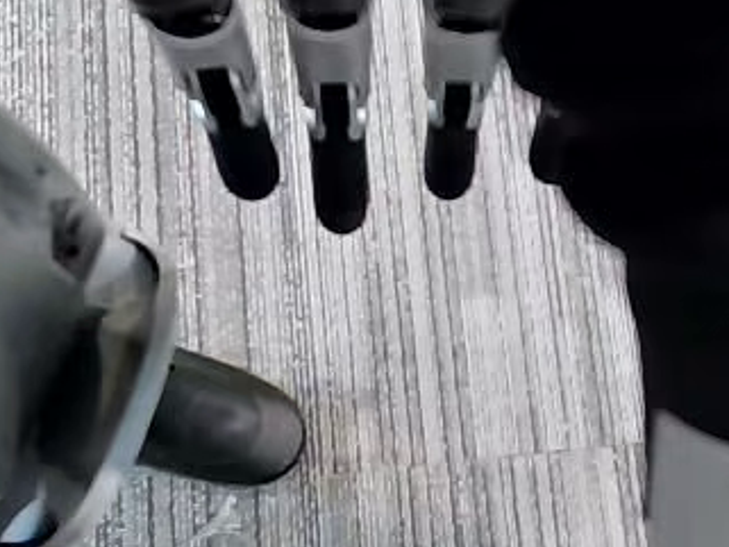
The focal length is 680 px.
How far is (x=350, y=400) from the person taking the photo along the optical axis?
412 millimetres

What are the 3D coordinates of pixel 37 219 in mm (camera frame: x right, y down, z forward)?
(-60, -10, 133)

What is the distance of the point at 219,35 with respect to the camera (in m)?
0.124

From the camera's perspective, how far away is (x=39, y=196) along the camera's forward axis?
5.30 inches

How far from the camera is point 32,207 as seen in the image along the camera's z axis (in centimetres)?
13.1

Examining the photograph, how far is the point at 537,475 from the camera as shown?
0.420 meters

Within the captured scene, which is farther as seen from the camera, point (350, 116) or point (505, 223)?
point (505, 223)

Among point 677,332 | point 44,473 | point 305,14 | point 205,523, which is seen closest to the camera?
point 677,332

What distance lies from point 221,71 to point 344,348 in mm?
298

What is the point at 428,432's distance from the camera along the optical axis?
415 mm

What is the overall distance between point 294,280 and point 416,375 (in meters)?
0.096

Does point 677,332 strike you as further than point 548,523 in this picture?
No

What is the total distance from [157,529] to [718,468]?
14.42 inches

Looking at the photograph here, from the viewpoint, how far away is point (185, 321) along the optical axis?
15.91 inches

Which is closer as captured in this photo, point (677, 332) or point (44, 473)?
point (677, 332)

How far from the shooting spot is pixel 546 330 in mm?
447

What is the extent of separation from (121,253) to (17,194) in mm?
35

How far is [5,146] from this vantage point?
0.417ft

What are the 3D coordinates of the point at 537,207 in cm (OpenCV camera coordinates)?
(12.0, -4.5, 47.1)

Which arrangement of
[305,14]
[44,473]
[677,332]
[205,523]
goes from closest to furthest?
[677,332], [305,14], [44,473], [205,523]

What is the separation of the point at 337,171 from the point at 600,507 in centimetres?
35.2

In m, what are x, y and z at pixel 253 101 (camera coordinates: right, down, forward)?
(-0.023, -0.036, 0.150)
